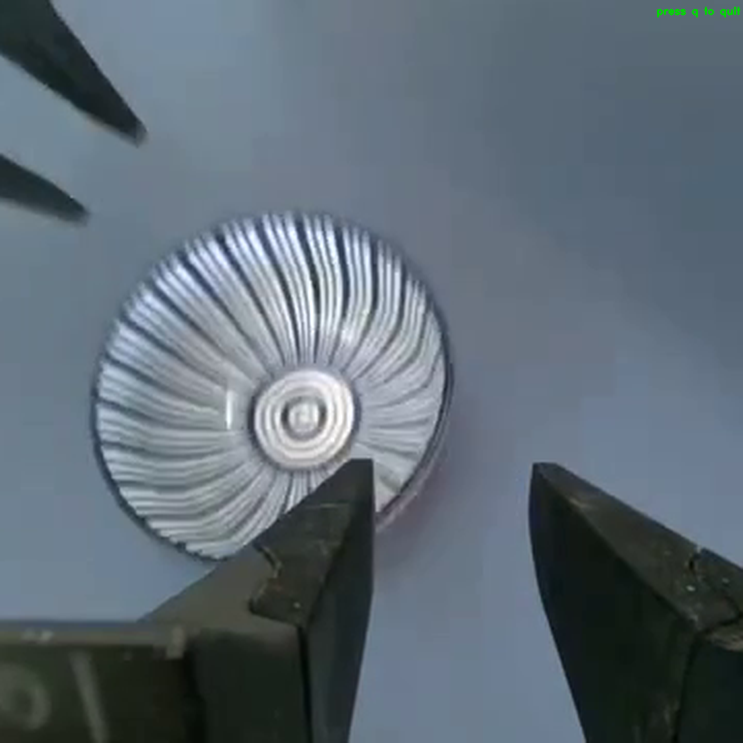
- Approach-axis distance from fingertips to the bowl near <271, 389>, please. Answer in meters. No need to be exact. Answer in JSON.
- {"estimate_m": 0.14}
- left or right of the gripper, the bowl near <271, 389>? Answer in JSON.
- {"estimate": "left"}
